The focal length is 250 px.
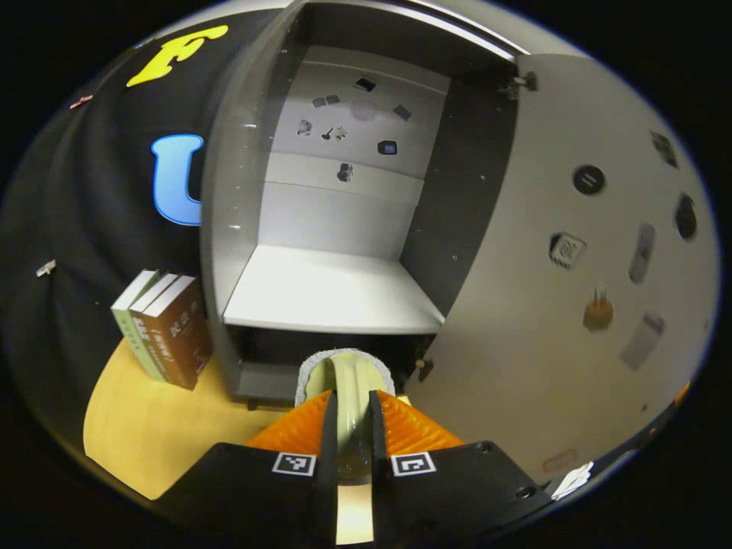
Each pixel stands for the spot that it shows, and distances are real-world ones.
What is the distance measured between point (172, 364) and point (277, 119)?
24.91 inches

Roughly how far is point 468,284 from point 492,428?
253mm

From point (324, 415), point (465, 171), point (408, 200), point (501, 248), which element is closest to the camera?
point (324, 415)

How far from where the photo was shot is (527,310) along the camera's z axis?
24.4cm

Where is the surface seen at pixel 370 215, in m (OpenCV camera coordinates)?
(0.013, -0.162, 0.572)

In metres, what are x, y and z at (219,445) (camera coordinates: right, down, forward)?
(-0.053, 0.072, 0.056)

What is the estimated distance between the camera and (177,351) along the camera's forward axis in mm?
367

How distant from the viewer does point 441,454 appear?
61 mm

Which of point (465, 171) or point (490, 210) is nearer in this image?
point (490, 210)

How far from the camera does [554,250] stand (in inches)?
8.36

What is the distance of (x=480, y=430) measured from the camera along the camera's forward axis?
0.845 feet

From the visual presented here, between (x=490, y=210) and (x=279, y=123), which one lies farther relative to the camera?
(x=279, y=123)

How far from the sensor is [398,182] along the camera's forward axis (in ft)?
1.778

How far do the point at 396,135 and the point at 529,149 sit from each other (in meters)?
0.339

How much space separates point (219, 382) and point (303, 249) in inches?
17.20

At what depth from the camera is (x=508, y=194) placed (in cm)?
28.3

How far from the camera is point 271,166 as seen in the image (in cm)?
45.7

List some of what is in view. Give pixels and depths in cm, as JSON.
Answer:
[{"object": "cabinet", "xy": [225, 252], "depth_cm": 27.4}]
